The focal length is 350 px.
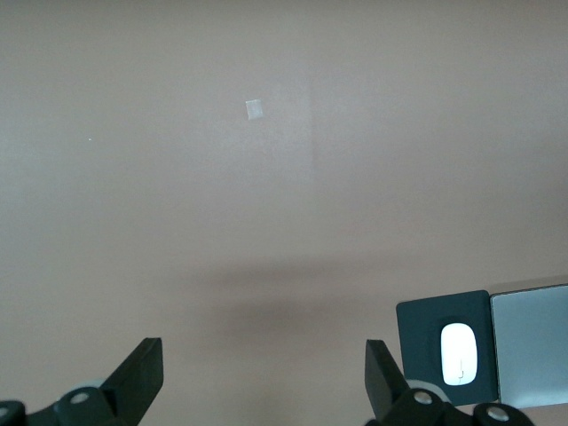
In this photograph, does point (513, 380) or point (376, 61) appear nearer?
point (376, 61)

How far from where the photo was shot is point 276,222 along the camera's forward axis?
1.908 ft

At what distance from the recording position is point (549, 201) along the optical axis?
575mm

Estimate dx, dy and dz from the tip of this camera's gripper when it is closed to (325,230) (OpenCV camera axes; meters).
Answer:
(0.075, -0.040, 0.418)

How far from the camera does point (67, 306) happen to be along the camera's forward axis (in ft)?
1.959

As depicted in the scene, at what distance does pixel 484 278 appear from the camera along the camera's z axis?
0.589m

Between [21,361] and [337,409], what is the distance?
56.9cm

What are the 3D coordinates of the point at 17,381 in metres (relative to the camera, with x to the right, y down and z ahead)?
(-0.480, 0.293, 0.609)

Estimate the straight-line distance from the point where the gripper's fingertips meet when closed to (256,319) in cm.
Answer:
45.0

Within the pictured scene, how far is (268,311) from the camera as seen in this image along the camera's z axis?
1.956ft

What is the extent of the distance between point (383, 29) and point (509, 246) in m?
0.418

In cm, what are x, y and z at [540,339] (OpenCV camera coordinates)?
(43.7, 21.2, 58.9)

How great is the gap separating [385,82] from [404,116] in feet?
0.205

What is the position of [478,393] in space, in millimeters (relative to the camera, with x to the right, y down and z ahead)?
(340, 313, 604)

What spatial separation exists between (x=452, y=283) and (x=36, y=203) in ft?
2.376

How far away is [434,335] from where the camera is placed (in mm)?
595

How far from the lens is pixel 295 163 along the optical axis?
0.572 meters

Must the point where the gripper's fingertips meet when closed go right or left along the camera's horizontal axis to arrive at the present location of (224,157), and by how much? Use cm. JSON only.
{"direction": "left", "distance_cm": 9.4}

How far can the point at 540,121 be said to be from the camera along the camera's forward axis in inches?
22.12

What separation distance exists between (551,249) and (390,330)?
1.011 ft

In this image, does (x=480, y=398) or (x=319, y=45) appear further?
(x=480, y=398)

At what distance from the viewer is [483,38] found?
21.55 inches

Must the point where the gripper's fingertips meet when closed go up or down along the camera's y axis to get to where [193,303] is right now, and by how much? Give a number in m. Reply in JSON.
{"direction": "down", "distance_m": 0.089}

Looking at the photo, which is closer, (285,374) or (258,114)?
(258,114)

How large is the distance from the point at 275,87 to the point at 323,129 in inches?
4.06
